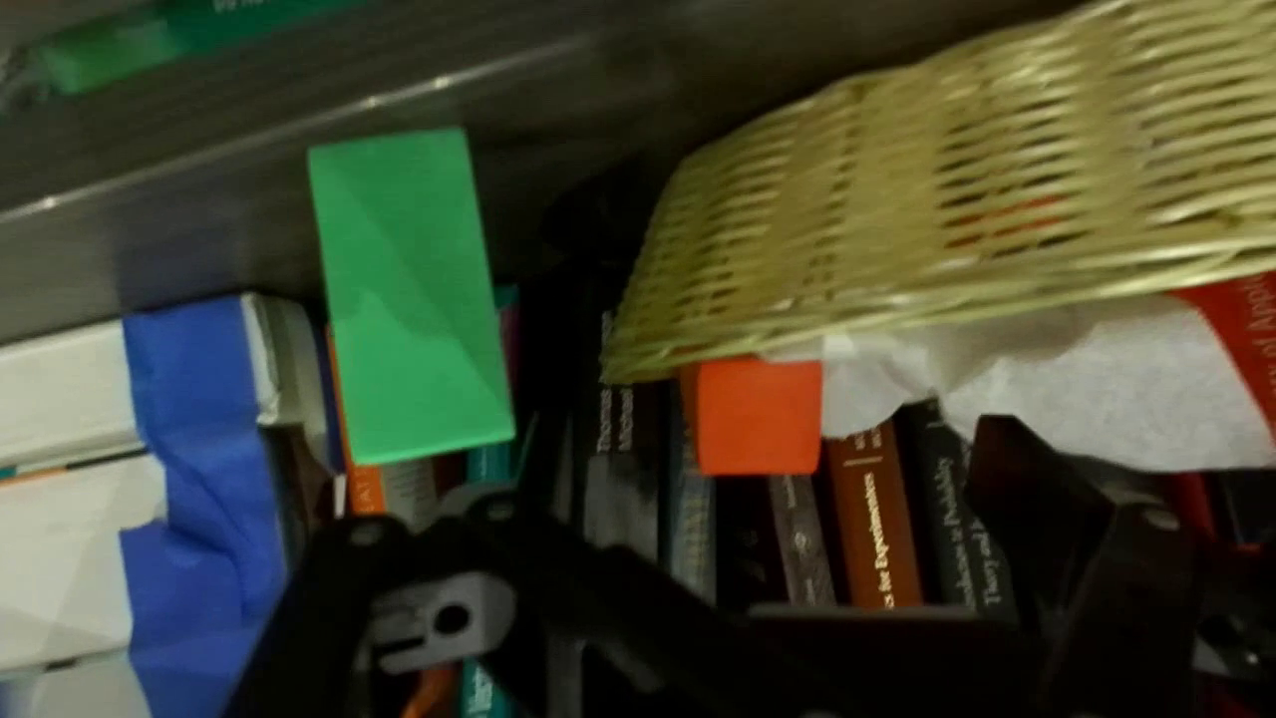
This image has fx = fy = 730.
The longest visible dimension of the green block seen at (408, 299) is 0.075 m.
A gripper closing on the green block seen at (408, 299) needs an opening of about 0.037 m.
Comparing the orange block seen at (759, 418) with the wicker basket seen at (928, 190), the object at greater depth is the orange block.
